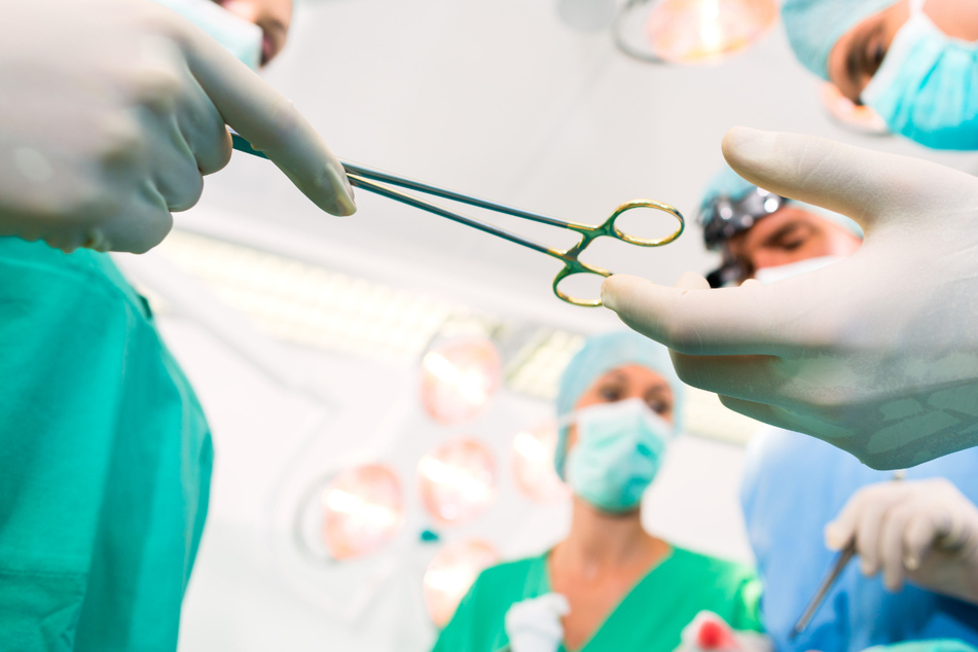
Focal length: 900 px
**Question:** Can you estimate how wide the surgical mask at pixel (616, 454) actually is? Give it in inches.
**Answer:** Around 5.9 inches.

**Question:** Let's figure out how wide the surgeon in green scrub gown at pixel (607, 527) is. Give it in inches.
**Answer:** Around 15.9 inches.

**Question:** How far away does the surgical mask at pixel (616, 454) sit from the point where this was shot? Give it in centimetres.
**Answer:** Around 114.5 centimetres.

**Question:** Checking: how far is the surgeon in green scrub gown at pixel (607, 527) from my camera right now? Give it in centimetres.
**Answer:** Around 118.0 centimetres.

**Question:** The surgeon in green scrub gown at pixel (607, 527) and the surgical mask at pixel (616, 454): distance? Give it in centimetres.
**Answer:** Around 10.7 centimetres.

